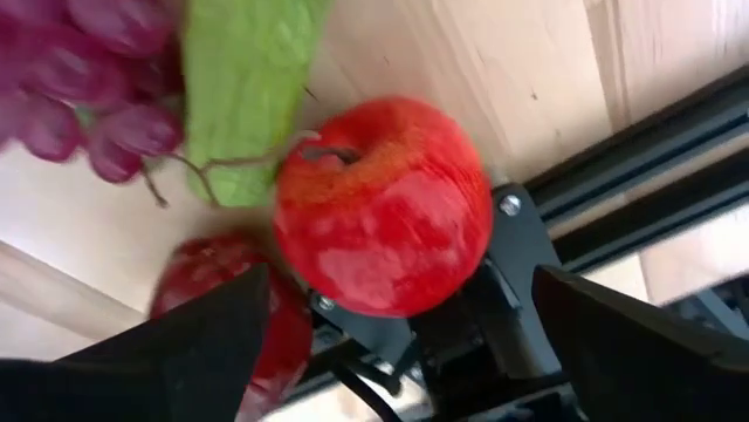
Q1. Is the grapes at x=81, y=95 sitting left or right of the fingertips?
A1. left

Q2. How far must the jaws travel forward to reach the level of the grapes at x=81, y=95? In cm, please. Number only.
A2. 0.6

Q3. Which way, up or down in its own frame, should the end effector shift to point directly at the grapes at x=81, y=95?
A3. up

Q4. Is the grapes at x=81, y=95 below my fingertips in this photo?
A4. no

